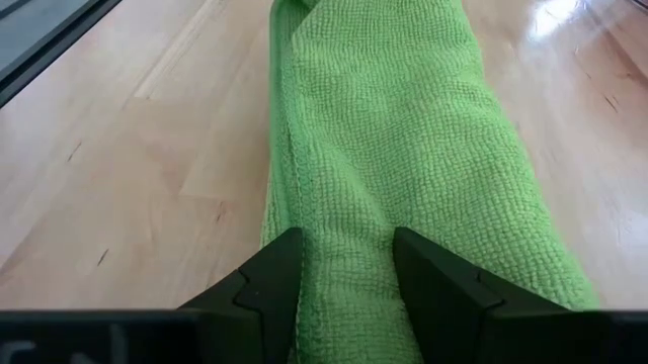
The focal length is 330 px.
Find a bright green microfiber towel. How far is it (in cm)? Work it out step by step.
Location: (399, 155)
Opposite edges: (267, 205), (513, 129)
Size in the image = √((513 − 267)² + (205 − 129)²) = 257 px
True size ≈ 9.4 cm
Distance = focal length × true size / size in the image = 330 × 9.4 / 257 = 12.1 cm
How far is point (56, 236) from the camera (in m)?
0.111
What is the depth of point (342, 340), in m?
0.088
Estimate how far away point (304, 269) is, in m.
0.098
